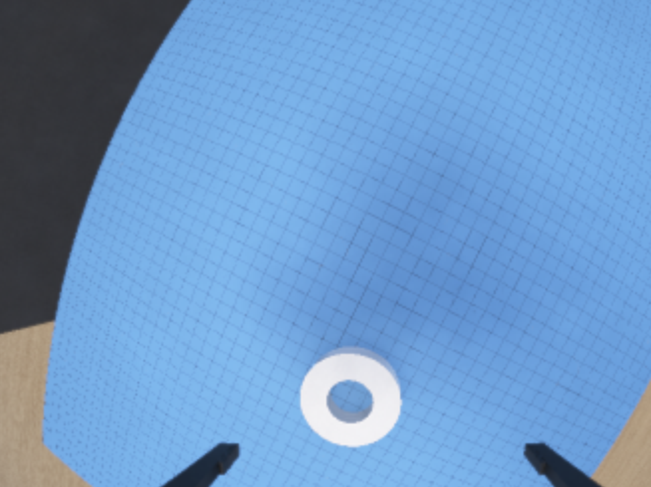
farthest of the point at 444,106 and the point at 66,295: the point at 66,295
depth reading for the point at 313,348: 259 mm
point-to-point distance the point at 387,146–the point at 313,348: 150 mm
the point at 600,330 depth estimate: 223 mm
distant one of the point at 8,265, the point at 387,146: the point at 8,265
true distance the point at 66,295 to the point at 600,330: 454 mm
